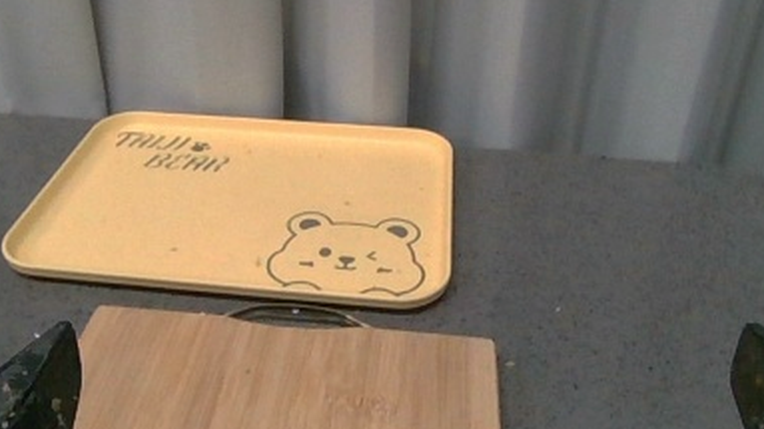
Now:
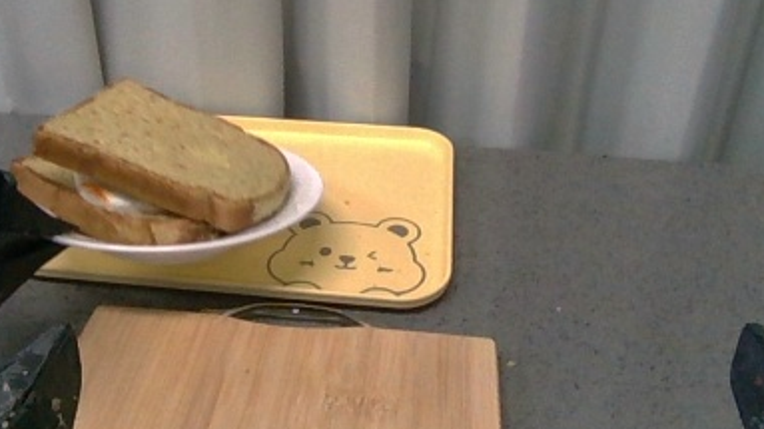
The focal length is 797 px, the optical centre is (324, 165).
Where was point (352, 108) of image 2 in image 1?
[351, 109]
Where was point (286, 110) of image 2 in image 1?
[285, 111]
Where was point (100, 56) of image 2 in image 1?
[100, 58]
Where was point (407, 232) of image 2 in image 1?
[407, 233]
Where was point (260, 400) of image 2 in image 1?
[260, 400]
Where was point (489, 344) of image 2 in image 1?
[488, 344]
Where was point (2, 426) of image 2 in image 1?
on the gripper
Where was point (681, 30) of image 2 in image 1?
[679, 32]
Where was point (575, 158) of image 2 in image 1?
[574, 159]
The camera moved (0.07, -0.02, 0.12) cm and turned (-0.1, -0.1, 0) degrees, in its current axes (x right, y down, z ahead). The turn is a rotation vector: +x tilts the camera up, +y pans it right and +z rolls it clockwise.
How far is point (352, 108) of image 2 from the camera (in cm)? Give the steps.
Same point in image 1: (351, 109)
Lens distortion: small
Corrected for the turn = (351, 109) rotated by (0.1, 0.1, 0) degrees = (352, 108)
Shift in x = 352 - 352 = 0 px, too small to triangulate
Depth by eye ≈ 70.4 cm
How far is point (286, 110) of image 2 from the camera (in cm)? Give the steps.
Same point in image 1: (285, 111)
Lens distortion: small
Corrected for the turn = (285, 111) rotated by (0.1, 0.1, 0) degrees = (286, 110)
Shift in x = 286 - 286 = 0 px, too small to triangulate
Depth by eye ≈ 74.3 cm
